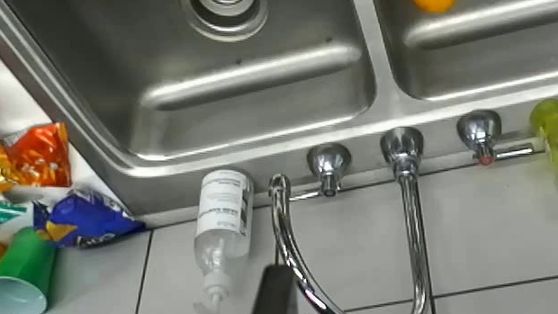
Let me know the depth of pixel (319, 16).
1) 88.3 centimeters 2) 51.6 centimeters

1) 88.3 centimeters

If I'm looking through this camera, how far away is pixel (411, 114)?
1) 83.9 centimeters 2) 163.5 centimeters

1) 83.9 centimeters

Estimate the camera's range to pixel (81, 159).
1) 92.0 centimeters 2) 365.1 centimeters 3) 183.3 centimeters

1) 92.0 centimeters

Camera distance of pixel (390, 21)?
1) 40.2 centimeters 2) 82.8 centimeters

2) 82.8 centimeters

Estimate how far from the lens pixel (53, 219) is.
1) 91.1 centimeters 2) 49.6 centimeters

1) 91.1 centimeters

Give the depth of pixel (154, 265) relative to the camera.
1) 97.2 centimeters 2) 53.5 centimeters

1) 97.2 centimeters

